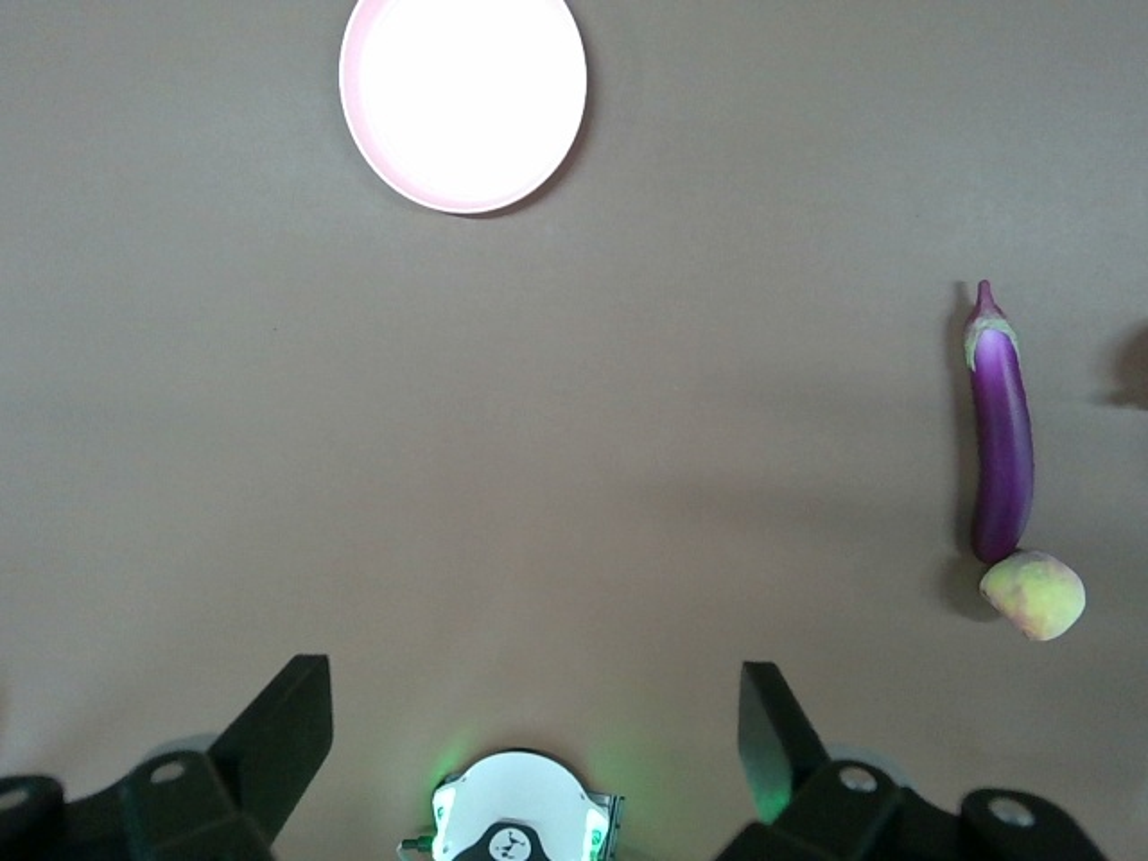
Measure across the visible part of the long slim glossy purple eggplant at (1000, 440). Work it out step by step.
Real size ≈ 22.1 cm
Edge pixels: (995, 305), (1005, 556)
Apparent size = √((1005 − 995)² + (556 − 305)²) = 251 px
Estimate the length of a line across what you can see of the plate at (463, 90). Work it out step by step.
Real size ≈ 19.3 cm
Edge pixels: (343, 106), (583, 106)
Apparent size = 583 − 343 = 240 px
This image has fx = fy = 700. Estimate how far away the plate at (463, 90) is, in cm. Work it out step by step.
Distance = focal length × real size ÷ apparent size = 700 × 19.3 ÷ 240 = 56.3 cm
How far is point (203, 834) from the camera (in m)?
0.086
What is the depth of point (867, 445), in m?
0.622
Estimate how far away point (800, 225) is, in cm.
58.0
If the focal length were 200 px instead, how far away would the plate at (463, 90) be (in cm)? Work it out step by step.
Distance = focal length × real size ÷ apparent size = 200 × 19.3 ÷ 240 = 16.1 cm
